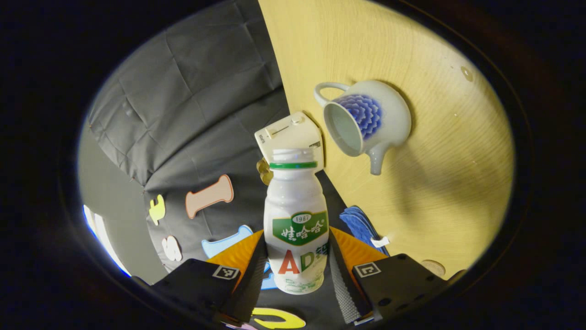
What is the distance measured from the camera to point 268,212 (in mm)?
104

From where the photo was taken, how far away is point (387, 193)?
0.708 ft

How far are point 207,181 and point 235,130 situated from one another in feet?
0.957

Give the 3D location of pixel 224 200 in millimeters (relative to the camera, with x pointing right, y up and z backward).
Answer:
(-277, -154, -534)

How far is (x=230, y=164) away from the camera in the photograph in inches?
23.56

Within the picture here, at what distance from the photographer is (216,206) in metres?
0.528

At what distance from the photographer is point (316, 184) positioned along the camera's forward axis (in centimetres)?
10.8

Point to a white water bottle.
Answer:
(295,192)

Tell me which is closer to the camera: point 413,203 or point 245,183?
point 413,203

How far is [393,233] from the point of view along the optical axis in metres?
0.238

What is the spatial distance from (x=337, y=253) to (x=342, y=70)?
0.753ft

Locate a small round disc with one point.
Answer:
(432, 266)

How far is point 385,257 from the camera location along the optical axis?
0.069 metres

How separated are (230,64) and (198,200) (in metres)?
0.728

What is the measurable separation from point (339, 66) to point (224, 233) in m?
0.647

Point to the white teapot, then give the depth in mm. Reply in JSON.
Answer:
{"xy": [366, 119], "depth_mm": 96}

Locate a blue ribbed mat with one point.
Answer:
(361, 224)

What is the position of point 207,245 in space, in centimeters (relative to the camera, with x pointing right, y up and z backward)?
(-36.3, -37.6, -45.6)

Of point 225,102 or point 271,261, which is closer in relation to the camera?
point 271,261

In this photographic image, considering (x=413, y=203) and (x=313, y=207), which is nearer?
(x=313, y=207)

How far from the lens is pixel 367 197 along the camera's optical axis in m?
0.301
